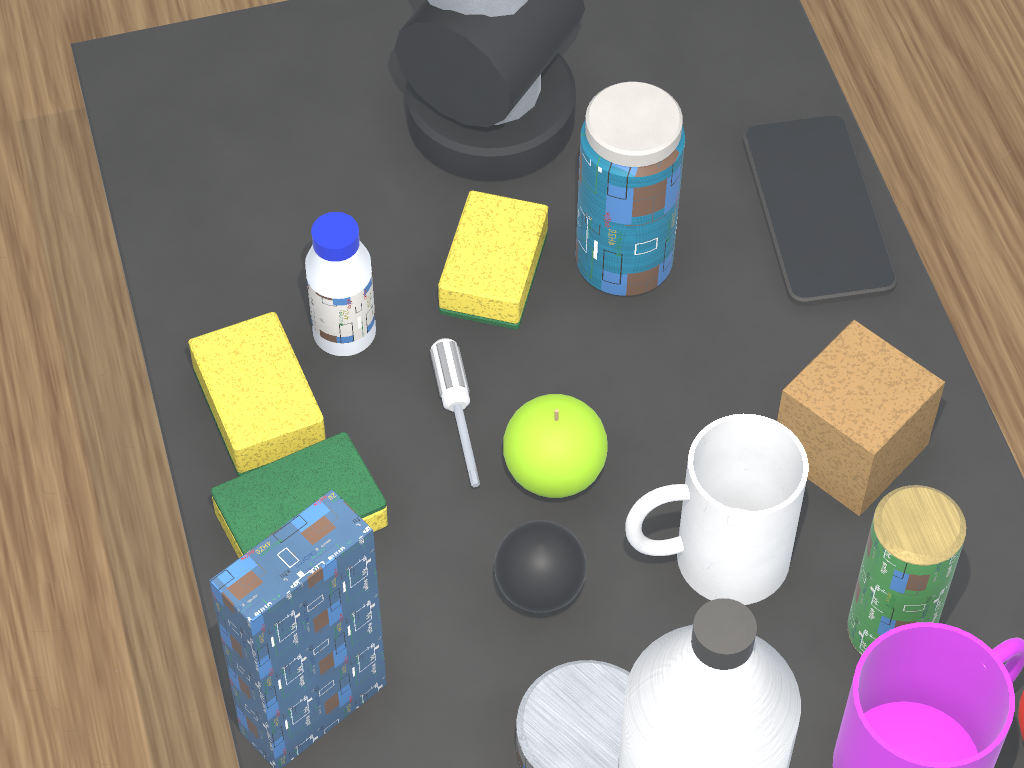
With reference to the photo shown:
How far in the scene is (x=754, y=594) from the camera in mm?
1482

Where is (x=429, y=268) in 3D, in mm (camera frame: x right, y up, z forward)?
(-56, 79, 1636)

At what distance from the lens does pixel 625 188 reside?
1.52m

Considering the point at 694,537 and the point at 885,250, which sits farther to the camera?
the point at 885,250

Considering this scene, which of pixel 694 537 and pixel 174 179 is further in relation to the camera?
pixel 174 179

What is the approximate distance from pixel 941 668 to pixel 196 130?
0.66 m

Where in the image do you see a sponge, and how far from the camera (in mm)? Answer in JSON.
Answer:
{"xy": [256, 392], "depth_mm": 1534}

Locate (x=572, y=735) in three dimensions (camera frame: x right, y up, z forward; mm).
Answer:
(35, -206, 1401)

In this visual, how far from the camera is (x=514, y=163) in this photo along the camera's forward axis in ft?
5.45

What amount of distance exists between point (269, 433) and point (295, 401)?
1.13 inches

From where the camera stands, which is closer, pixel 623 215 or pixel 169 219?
pixel 623 215

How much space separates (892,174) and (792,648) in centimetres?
117.2

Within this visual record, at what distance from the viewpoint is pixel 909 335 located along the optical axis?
5.269ft

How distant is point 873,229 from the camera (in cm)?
164.6

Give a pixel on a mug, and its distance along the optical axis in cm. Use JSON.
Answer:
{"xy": [724, 535], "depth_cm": 142.4}

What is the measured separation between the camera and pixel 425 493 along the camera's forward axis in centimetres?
153.5

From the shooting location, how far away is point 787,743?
46.46 inches

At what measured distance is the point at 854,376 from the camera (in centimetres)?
149.7

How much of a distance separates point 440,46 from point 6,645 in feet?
2.96
